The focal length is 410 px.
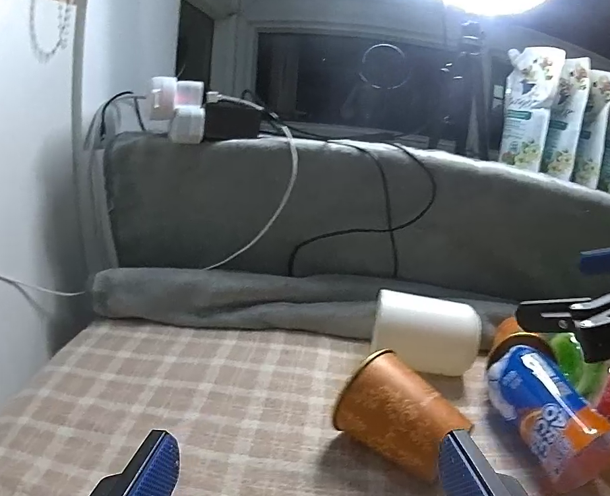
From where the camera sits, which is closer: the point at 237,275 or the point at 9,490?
the point at 9,490

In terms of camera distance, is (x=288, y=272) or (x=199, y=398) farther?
(x=288, y=272)

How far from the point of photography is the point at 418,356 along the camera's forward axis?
34.8cm

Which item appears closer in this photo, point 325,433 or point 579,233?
point 325,433

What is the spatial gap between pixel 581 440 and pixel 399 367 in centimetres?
14.5

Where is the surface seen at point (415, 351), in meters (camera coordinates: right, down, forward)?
(0.099, 0.090, 0.347)

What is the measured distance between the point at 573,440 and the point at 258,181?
1.264 feet

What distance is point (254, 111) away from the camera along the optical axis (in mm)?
451

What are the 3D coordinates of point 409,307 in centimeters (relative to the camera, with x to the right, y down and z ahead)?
(9.4, 5.2, 35.4)

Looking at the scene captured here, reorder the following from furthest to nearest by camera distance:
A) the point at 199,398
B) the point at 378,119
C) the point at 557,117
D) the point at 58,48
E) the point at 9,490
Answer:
the point at 378,119 → the point at 557,117 → the point at 58,48 → the point at 199,398 → the point at 9,490

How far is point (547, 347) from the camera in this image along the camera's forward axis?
30.6cm

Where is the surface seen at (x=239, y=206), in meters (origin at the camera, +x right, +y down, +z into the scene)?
(-0.073, -0.047, 0.452)

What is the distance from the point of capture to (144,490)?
8.0 centimetres

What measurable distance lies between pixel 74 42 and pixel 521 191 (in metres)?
0.568

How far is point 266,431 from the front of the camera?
0.284 m

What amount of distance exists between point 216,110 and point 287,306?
0.232 meters

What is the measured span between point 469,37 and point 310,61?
0.754 m

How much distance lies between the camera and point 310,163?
431 millimetres

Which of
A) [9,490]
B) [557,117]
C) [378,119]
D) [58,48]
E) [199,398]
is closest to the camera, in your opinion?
[9,490]

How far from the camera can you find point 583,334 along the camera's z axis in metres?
0.152

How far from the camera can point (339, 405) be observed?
262 millimetres

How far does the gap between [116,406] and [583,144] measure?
0.748m

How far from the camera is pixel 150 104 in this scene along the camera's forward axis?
0.408 metres
